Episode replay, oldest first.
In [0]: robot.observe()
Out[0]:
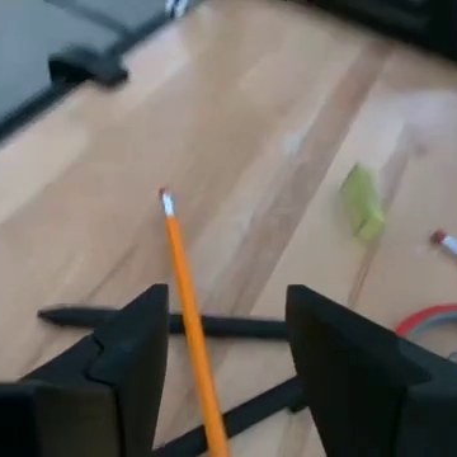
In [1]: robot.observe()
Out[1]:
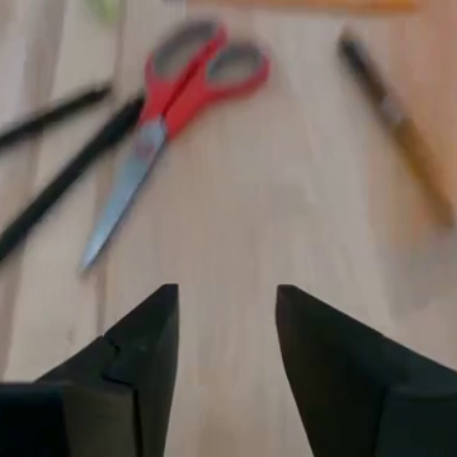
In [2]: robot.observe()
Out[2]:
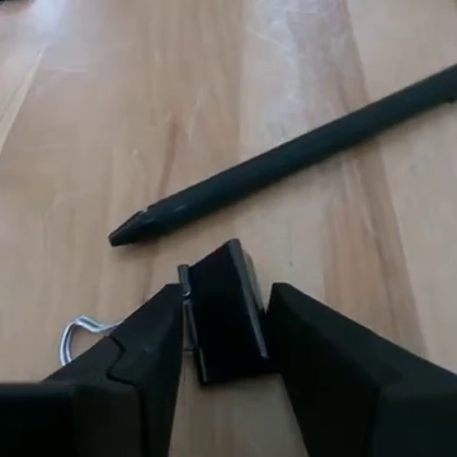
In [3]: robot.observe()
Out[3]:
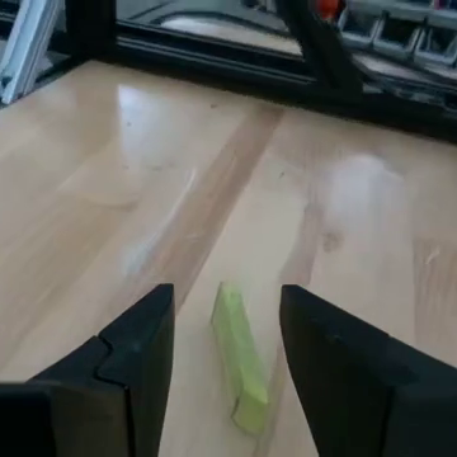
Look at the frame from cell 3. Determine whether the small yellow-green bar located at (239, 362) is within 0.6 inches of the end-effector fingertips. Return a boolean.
false
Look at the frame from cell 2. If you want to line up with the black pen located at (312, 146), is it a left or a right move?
right
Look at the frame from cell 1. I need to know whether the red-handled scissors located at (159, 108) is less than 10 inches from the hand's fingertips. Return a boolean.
true
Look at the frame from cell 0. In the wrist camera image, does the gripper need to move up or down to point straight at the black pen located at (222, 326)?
down
